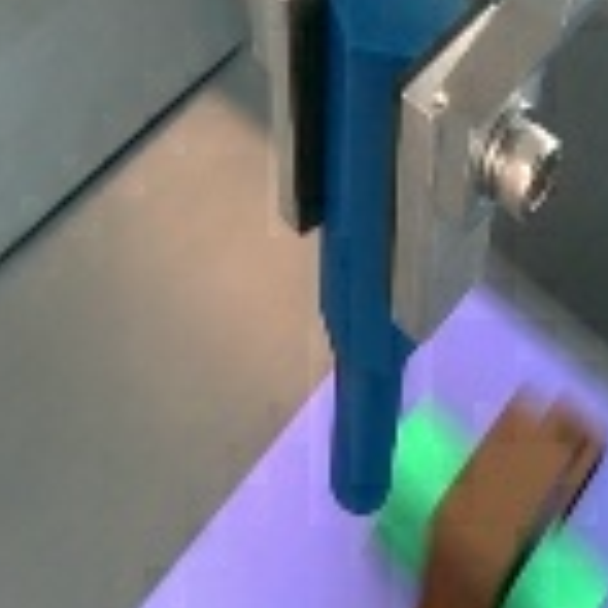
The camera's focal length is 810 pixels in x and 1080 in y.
Along the camera's viewing axis, point (522,90) is 10.9 centimetres out.
Taking depth into account, point (522,90) and point (497,182) are 1.0 centimetres apart.
The distance between the camera and point (414,105) comes out to 11.2 centimetres.
For point (497,182) versus point (126,69), closer to the camera is point (497,182).
The distance of point (7,512) from point (126,69) is about 25.7 centimetres.
